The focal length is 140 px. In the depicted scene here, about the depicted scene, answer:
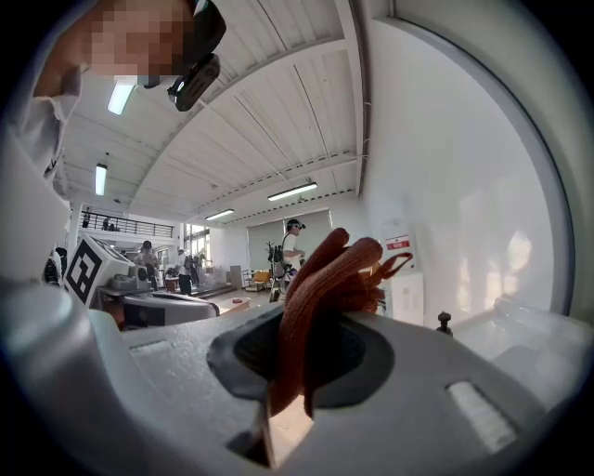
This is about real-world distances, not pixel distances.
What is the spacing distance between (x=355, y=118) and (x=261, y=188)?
2.361m

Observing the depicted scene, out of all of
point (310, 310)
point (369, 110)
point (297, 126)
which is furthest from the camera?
point (297, 126)

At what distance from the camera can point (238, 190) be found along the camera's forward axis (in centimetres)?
334.0

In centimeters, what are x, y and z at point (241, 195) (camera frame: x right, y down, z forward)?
(-141.8, -91.8, 329.4)

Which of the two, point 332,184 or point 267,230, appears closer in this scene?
point 332,184

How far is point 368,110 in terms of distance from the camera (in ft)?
4.689

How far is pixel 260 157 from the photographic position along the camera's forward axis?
2.397 metres

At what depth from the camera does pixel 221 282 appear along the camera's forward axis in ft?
15.217

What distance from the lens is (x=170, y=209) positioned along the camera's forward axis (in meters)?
3.558

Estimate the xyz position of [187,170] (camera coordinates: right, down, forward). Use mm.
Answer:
(-2248, -1246, 2246)

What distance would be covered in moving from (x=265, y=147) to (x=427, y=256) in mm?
2647

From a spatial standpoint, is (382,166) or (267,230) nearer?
(382,166)

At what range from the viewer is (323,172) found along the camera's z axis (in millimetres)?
3130

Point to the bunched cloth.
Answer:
(329, 271)

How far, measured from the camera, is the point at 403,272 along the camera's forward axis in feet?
3.435

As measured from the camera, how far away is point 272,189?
336.0 cm

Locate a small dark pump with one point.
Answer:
[445, 322]

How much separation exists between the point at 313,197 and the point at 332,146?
2258mm

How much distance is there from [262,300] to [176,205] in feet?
12.584
